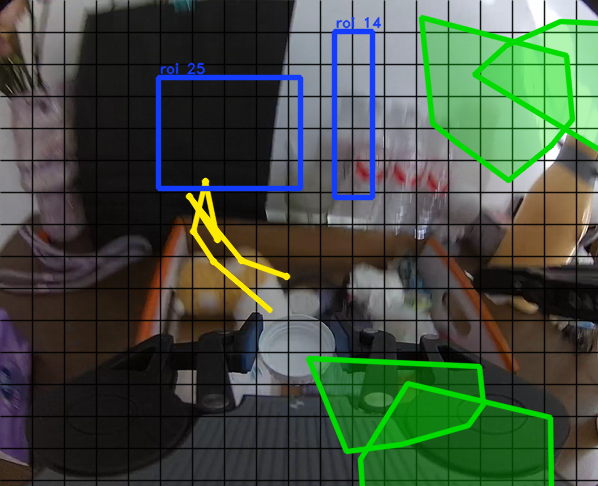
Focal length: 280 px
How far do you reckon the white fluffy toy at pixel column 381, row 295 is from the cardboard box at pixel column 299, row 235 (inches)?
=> 4.5
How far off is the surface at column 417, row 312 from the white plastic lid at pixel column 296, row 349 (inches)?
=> 5.5
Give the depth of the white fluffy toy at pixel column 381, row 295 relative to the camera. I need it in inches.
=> 11.5
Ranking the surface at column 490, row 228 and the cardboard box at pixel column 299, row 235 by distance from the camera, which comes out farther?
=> surface at column 490, row 228
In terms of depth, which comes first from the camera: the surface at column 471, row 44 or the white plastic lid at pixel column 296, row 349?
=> white plastic lid at pixel column 296, row 349
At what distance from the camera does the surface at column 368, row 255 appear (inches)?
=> 13.9
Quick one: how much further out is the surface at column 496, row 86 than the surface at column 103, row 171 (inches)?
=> 2.7
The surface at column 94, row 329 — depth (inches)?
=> 9.1
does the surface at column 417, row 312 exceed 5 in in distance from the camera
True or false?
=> true
